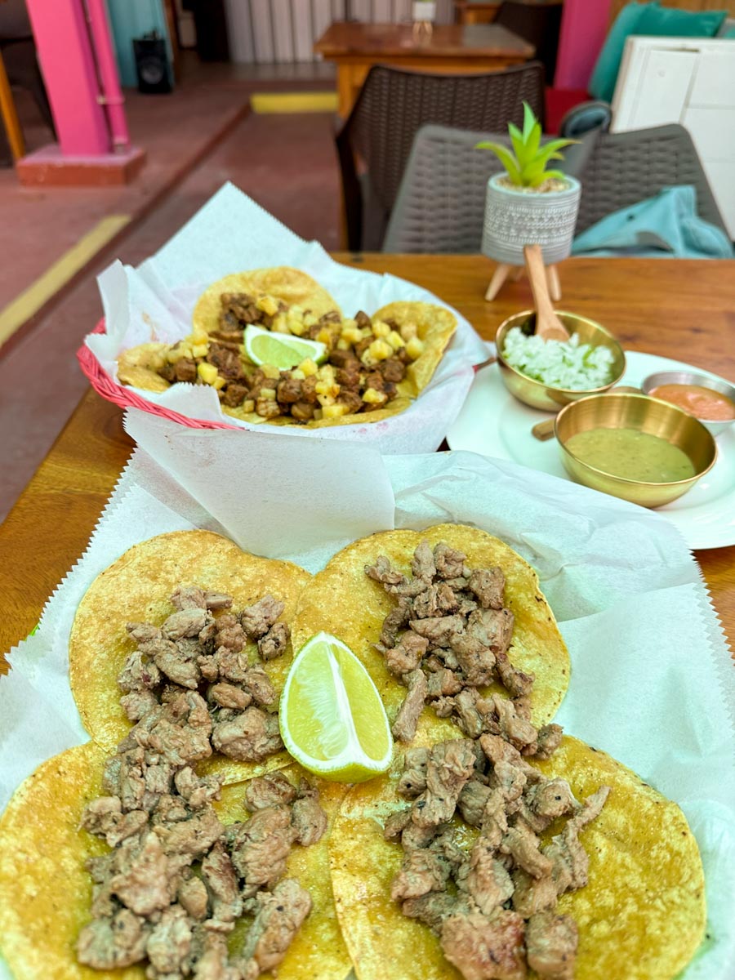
At full length, the brass bowl at <640, 421> measures close to 0.087 meters.
The physical width of the corn tortilla at <371, 607> comes out to 0.123 meters.
The corn tortilla at <371, 607> lies at a distance from the wooden spoon at <542, 297> of about 0.257 meters.
Of the wooden spoon at <542, 297> and the corn tortilla at <371, 607>, the lower depth value goes to the corn tortilla.
